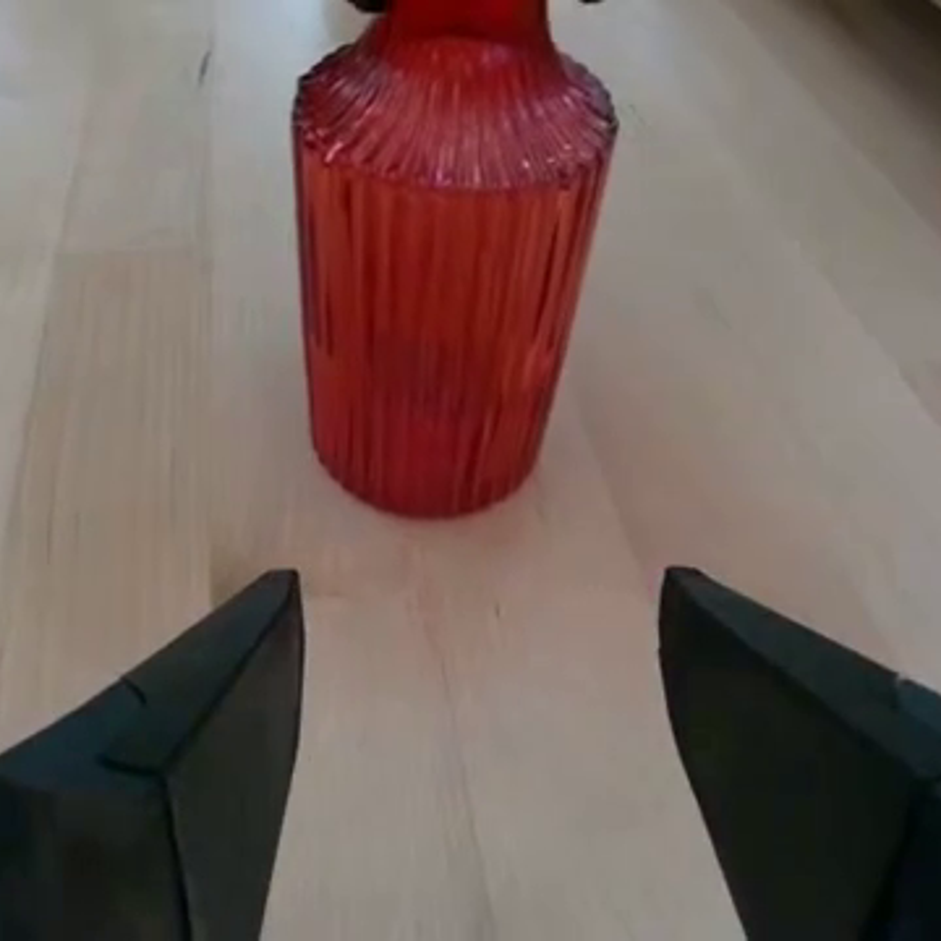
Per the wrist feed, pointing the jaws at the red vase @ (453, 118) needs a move up.
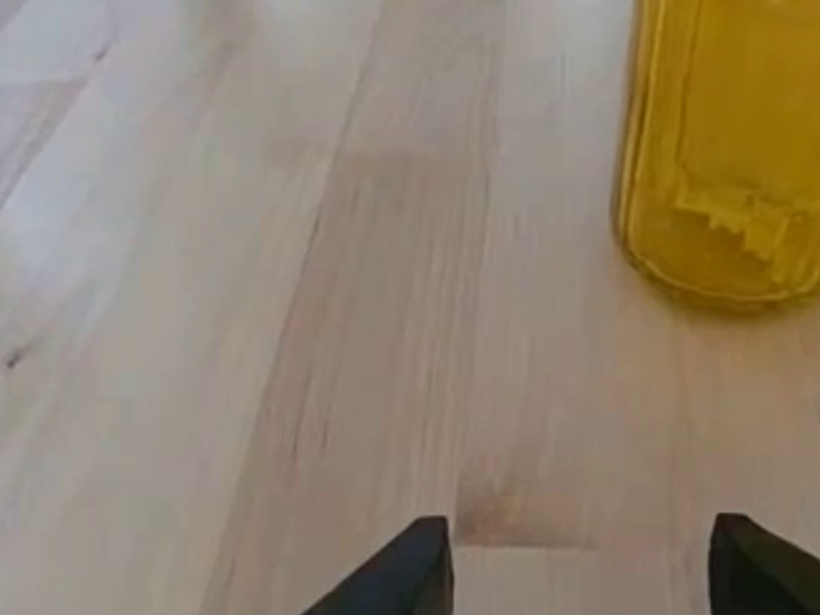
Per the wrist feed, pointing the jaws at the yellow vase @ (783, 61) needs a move up.
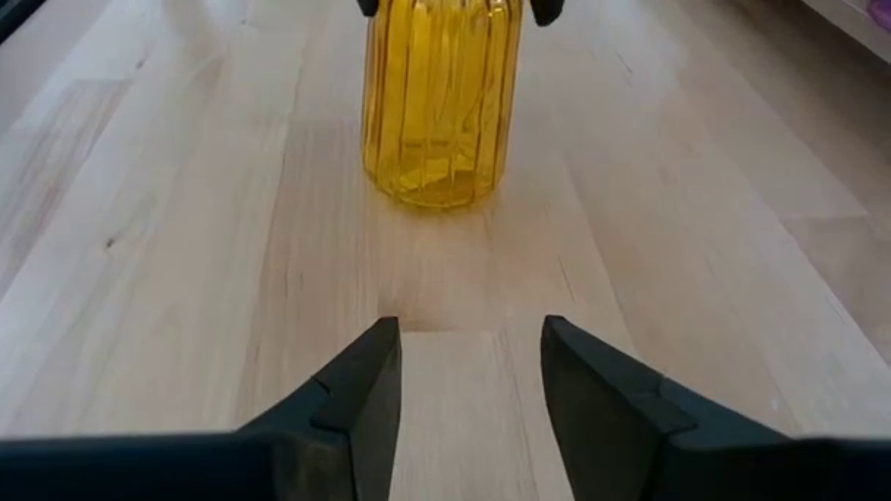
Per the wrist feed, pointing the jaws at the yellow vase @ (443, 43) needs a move up.
